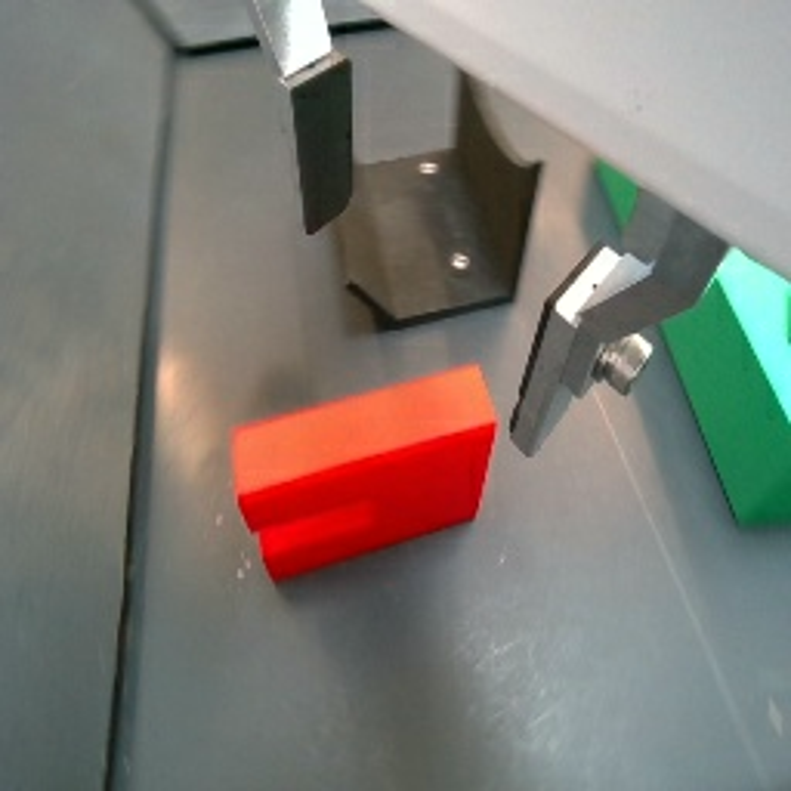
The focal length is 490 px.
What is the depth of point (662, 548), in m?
0.229
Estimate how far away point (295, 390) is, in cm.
27.4
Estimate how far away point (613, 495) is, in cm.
24.2
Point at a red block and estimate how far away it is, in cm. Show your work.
Position in the image: (344, 480)
Endpoints: (243, 508), (493, 437)
Apparent size = √((493 - 243)² + (508 - 437)²) = 260 px
Physical size ≈ 9.8 cm
Depth = focal length × physical size / apparent size = 490 × 9.8 / 260 = 18.5 cm
